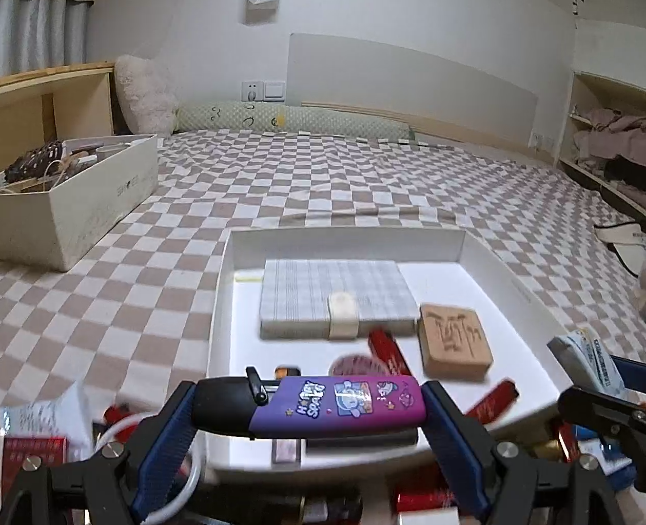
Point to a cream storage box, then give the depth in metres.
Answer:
[63,196], 0.288 metres

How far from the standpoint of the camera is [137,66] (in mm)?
742

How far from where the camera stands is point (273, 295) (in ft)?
0.964

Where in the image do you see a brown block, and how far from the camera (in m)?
(454, 342), 0.253 m

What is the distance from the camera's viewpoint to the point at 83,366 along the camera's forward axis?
202mm

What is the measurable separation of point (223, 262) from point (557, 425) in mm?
349

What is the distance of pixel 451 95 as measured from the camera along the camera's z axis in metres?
1.154

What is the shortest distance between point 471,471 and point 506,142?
1615mm

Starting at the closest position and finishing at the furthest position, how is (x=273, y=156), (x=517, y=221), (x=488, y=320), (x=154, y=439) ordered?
1. (x=154, y=439)
2. (x=488, y=320)
3. (x=517, y=221)
4. (x=273, y=156)

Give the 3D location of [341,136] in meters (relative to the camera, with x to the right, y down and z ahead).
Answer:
(0.068, -0.438, 1.028)

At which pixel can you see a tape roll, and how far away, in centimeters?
(354, 364), 22.0 centimeters

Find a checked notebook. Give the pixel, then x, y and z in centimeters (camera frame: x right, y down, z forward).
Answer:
(336, 296), at (1.2, 3.1, 29.3)

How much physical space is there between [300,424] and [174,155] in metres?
0.840

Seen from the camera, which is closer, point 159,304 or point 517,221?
point 159,304

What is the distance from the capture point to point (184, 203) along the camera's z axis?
51.1cm

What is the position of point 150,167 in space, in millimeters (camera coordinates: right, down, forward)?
(-320, -190, 514)

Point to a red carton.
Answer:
(17,452)

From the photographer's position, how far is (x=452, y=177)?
806mm

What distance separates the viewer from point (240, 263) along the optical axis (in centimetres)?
36.2

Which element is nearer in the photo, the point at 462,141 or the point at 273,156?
the point at 273,156

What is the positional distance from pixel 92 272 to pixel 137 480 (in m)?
0.368

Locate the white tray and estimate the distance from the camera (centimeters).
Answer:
(218, 319), 23.3 centimeters

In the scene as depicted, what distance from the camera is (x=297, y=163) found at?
0.747 meters
